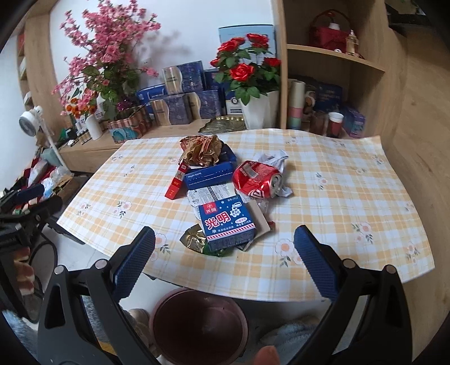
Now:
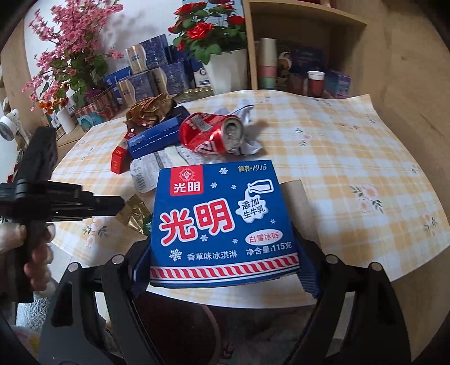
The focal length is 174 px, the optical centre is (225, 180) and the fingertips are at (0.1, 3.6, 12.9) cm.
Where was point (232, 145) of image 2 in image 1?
[273, 192]
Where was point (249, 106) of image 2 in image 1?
[285, 157]
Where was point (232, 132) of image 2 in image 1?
[275, 183]
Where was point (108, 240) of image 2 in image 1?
[172, 256]
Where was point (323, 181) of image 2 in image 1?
[332, 219]
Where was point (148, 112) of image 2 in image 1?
[206, 154]
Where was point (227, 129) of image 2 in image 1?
[273, 181]
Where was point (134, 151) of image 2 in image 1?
[190, 184]
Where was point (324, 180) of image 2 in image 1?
[333, 218]
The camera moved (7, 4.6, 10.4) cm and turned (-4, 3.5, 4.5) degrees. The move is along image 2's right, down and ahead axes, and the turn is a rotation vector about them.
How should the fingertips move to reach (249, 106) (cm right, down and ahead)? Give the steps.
In image 1: (285, 157)
Lens distortion: too large to triangulate
Estimated depth ≈ 31.0 cm
Right of the camera ≈ 4.7 cm
Down from the camera ≈ -14.1 cm
Offset = (right, down, depth) − fingertips = (4.7, -14.1, 31.0) − (0.1, 3.6, 12.9) = (4.6, -17.7, 18.1) cm
Between the fingers? no
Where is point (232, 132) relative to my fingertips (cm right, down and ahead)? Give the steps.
In image 1: (275, 183)
Lens distortion: too large to triangulate
Estimated depth ≈ 24.7 cm
Right of the camera ≈ 1.1 cm
Down from the camera ≈ -7.0 cm
Offset = (right, down, depth) − fingertips = (1.1, -7.0, 24.7) − (0.1, 3.6, 12.9) = (1.0, -10.6, 11.8) cm
Between the fingers? no
